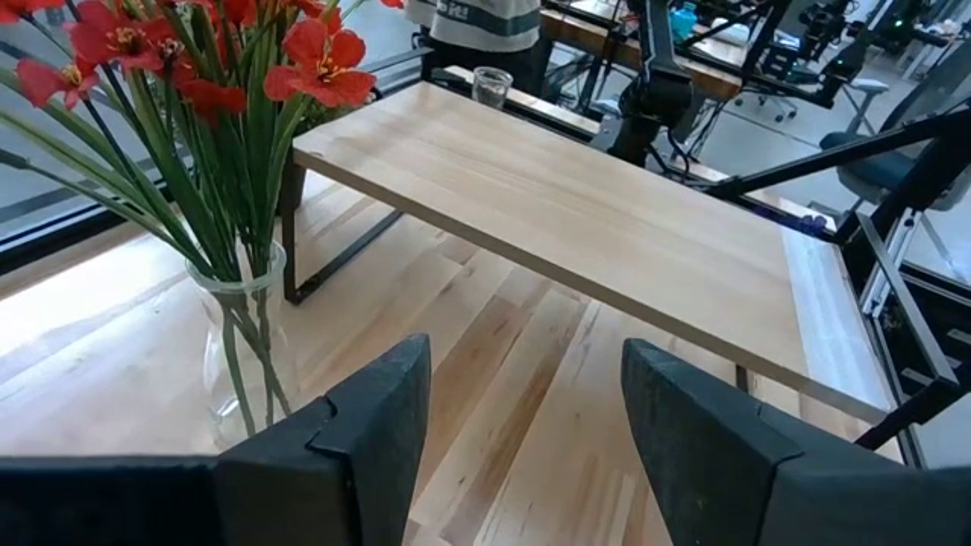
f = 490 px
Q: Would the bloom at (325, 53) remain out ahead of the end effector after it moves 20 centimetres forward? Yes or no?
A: no
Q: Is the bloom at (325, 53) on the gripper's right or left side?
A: Should be left.
